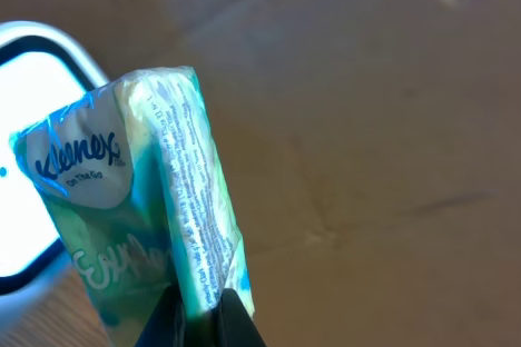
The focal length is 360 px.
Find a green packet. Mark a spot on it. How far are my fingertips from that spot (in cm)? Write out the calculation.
Where the fingertips would meet: pixel (209, 306), depth ≈ 9.5 cm
Green packet: pixel (118, 157), depth ≈ 8.0 cm
Forward = object depth - fingertip depth = 8.0 - 9.5 = -1.5 cm
Right of the fingertips ≈ -2.0 cm
Down from the fingertips ≈ -3.8 cm
Total distance = √(forward² + right² + down²) = √((-1.5)² + (-2.0)² + (-3.8)²) = 4.5 cm
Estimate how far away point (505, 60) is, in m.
0.15
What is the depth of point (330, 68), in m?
0.18
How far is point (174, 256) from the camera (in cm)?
8.2
